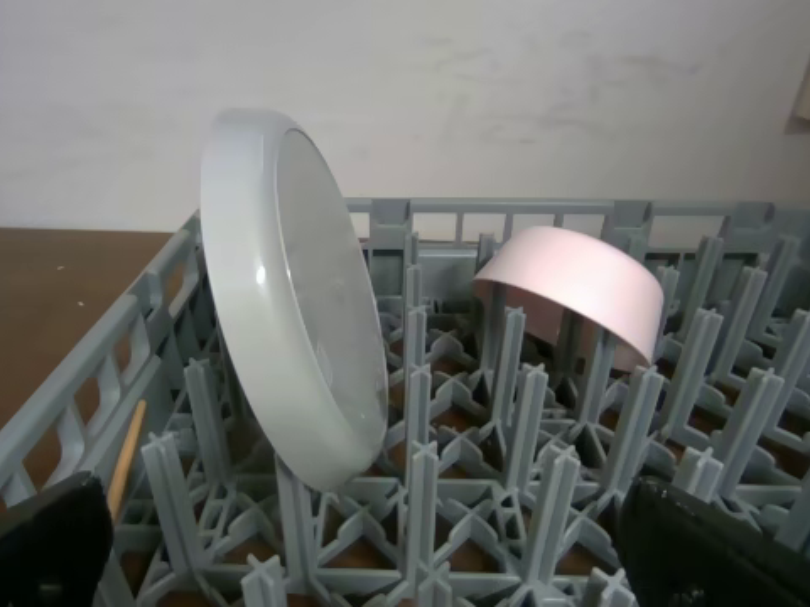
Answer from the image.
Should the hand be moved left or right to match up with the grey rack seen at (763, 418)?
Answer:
right
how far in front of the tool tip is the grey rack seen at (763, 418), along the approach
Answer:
13.9 cm
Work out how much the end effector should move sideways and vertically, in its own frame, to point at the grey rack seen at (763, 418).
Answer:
18.6 cm to the right, 8.5 cm down
